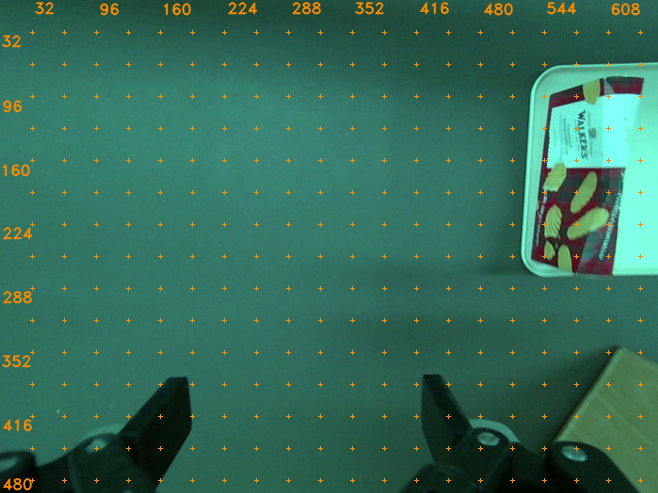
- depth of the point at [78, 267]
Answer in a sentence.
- Its depth is about 21.9 inches.
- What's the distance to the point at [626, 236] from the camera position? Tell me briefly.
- Maybe 20.8 inches.
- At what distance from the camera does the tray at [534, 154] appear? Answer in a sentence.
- The camera is 20.1 inches from the tray at [534, 154].
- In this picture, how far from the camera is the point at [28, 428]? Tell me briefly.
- About 23.9 inches.
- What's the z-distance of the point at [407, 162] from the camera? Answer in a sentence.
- It's about 20.4 inches away.
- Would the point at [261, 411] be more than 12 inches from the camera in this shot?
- Yes
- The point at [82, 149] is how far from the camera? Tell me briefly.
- Maybe 20.7 inches.
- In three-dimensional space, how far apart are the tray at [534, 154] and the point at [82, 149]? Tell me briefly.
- roughly 23.3 inches
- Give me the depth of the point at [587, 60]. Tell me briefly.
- Somewhere near 19.2 inches.
